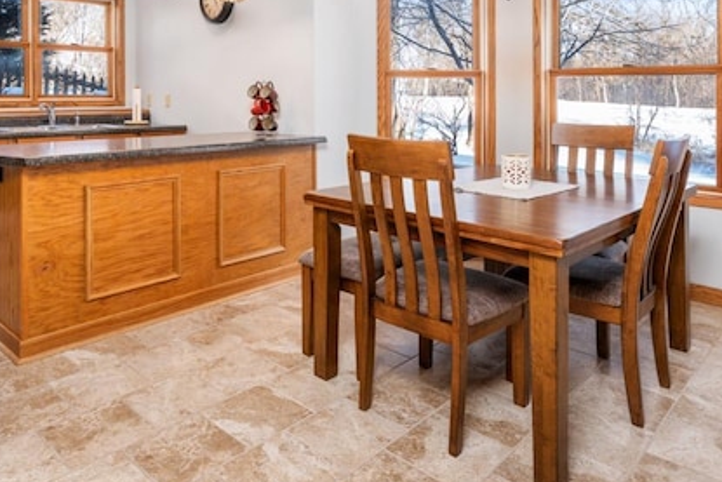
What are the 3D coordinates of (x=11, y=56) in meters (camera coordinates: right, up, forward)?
(-2.81, 1.48, 5.03)

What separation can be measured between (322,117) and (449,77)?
95 centimetres

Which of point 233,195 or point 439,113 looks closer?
point 233,195

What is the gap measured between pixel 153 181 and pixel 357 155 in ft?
4.63

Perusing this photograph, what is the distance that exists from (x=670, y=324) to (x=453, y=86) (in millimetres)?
2151

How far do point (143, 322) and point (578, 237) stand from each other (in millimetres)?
2185

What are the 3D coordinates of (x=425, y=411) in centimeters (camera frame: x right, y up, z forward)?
(23, -61, 246)

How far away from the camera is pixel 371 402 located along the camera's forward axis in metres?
2.47

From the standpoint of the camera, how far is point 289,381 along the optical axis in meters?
2.66

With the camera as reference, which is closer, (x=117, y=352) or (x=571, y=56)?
(x=117, y=352)

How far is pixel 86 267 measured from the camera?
116 inches

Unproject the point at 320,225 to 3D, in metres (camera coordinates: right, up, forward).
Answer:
(-0.16, 0.06, 2.52)

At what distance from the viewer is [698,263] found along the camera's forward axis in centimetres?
394

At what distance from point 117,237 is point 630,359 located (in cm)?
221

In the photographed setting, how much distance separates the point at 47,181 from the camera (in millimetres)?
2738

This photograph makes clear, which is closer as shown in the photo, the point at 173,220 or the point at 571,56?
the point at 173,220

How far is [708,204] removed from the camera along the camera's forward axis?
385 centimetres

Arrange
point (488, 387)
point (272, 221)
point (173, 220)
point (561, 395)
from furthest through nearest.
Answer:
point (272, 221)
point (173, 220)
point (488, 387)
point (561, 395)

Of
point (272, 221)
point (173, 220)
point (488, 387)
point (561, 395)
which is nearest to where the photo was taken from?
point (561, 395)

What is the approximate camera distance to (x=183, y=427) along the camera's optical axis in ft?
7.49

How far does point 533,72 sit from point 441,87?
1.98 feet

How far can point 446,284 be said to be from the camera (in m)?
2.30

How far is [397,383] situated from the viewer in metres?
2.68
